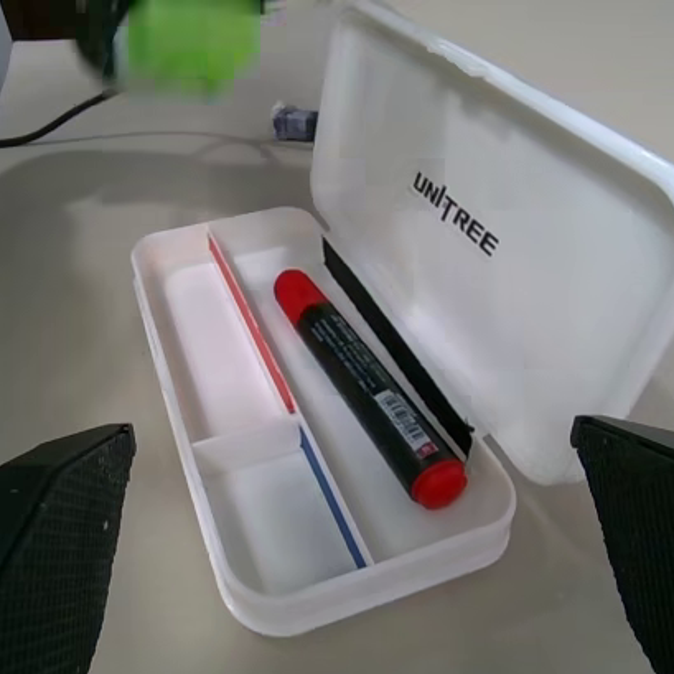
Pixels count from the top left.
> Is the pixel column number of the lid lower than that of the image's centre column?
no
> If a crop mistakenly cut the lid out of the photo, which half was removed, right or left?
right
